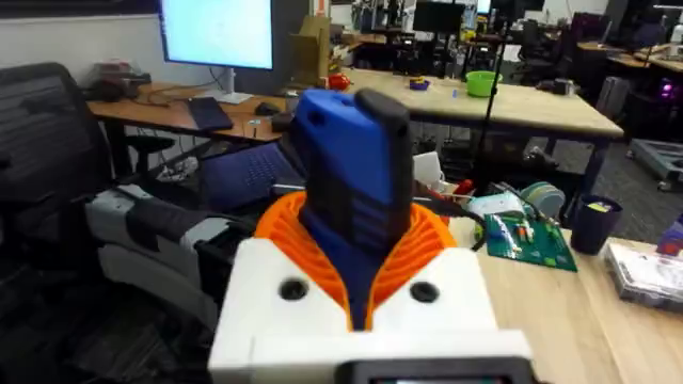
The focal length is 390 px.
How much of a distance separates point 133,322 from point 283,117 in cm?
108.3

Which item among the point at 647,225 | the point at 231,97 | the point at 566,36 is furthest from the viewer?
the point at 566,36

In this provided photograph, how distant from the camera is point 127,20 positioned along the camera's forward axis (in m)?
2.337

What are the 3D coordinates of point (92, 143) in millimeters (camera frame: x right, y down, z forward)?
(-1115, -189, 1711)

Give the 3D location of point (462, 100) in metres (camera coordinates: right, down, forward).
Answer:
(0.681, -0.502, 2.284)

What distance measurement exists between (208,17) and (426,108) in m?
1.167

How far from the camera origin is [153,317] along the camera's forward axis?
1694 mm

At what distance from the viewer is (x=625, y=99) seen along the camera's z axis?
4.244 meters

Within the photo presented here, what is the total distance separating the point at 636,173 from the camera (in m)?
3.391

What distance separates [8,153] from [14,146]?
3.5 cm

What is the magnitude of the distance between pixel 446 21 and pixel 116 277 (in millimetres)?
4893

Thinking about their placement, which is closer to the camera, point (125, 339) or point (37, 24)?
point (125, 339)

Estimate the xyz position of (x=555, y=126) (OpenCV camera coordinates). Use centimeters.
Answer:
(106.3, -30.6, 198.1)

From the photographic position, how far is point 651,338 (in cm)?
58.0

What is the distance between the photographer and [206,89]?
2.121 metres

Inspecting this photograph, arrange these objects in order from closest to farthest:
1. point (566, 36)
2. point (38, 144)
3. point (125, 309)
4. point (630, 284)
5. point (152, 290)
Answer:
point (152, 290), point (630, 284), point (38, 144), point (125, 309), point (566, 36)

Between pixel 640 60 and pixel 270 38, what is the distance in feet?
15.011

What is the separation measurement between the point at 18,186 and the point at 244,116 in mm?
863

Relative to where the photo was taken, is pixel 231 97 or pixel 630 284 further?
pixel 231 97

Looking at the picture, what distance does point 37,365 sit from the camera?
1458mm

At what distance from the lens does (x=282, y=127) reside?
1.609 metres

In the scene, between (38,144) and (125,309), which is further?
(125,309)

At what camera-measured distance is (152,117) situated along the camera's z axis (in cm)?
165.9
